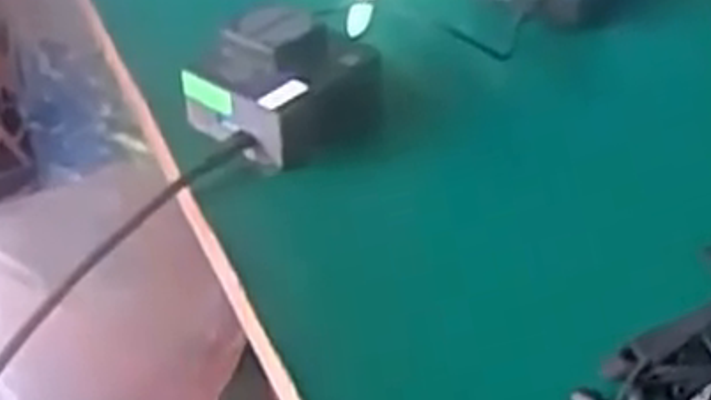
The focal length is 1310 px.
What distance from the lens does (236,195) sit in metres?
0.649

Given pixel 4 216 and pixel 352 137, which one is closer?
pixel 352 137

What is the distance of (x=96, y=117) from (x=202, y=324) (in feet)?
1.133

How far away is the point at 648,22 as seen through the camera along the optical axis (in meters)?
0.772

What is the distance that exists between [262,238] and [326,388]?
9.4 centimetres

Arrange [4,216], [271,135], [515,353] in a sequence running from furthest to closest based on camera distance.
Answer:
1. [4,216]
2. [515,353]
3. [271,135]

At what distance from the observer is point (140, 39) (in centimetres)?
102.1

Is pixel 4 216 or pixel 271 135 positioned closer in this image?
pixel 271 135

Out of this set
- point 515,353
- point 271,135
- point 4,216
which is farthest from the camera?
point 4,216

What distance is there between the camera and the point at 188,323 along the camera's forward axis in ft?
4.103

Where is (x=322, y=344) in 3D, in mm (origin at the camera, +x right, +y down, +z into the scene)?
(-17, 76, 692)

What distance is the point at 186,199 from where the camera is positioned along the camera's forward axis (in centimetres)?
61.8

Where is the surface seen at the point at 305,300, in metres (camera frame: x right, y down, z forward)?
(-0.026, 0.052, 0.683)

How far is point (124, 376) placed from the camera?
1.240 meters

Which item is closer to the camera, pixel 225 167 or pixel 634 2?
pixel 225 167

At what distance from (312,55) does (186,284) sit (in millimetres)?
631

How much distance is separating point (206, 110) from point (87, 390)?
0.622m

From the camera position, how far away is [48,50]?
4.937ft

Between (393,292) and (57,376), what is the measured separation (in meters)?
0.606

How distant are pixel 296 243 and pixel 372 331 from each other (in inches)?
2.66

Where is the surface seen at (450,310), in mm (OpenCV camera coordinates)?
(52, 60, 715)

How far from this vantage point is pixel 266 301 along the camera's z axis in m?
0.677

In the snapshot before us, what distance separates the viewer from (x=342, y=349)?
0.696 meters
